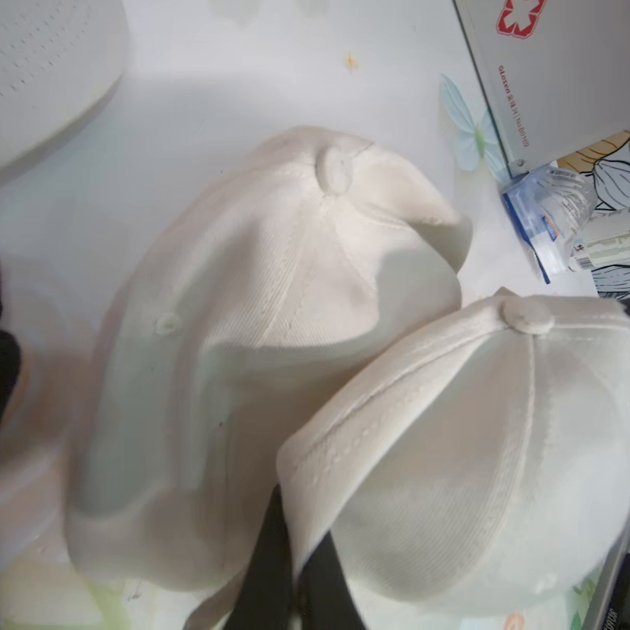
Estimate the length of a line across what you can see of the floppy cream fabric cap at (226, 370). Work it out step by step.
Real span ~ 18.1 cm
Opposite edges: (72, 558), (403, 158)
Span in pixels = sqrt((403 - 72)**2 + (558 - 158)**2) = 519 px
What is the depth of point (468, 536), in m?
0.078
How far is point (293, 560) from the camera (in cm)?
7.2
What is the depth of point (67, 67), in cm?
14.6
